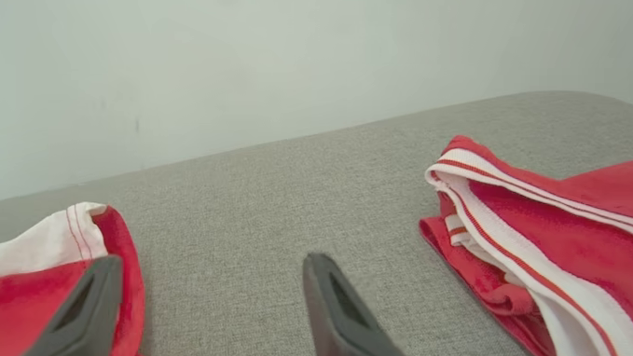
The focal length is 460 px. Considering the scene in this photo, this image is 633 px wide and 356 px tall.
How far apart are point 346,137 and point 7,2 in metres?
0.425

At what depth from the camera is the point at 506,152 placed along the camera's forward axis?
0.368 metres

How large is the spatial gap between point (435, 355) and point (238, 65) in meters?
0.467

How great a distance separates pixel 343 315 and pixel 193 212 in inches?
10.04

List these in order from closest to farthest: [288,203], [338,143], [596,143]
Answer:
[288,203] < [596,143] < [338,143]

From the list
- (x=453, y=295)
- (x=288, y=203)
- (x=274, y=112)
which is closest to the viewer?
(x=453, y=295)

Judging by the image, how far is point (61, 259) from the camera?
0.232 meters

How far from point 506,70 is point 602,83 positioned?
5.23 inches

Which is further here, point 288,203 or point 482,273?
point 288,203

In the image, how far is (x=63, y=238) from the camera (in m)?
0.236

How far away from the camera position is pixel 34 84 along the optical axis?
547 millimetres

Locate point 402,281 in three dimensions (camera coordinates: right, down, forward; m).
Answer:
(0.044, 0.054, 0.241)

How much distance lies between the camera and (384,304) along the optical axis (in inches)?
9.01

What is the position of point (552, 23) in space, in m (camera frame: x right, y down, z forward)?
(0.277, -0.180, 0.636)

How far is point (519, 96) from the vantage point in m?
0.499

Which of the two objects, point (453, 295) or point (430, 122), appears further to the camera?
point (430, 122)

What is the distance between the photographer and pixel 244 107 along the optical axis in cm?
60.8

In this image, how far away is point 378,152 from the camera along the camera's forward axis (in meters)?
0.390

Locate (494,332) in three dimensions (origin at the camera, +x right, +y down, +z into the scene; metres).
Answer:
(0.079, 0.069, 0.211)

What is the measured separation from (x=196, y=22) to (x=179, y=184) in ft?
0.861

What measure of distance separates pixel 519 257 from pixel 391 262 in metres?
0.062

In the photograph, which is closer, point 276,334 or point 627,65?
point 276,334

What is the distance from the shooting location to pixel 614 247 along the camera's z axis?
0.217 metres
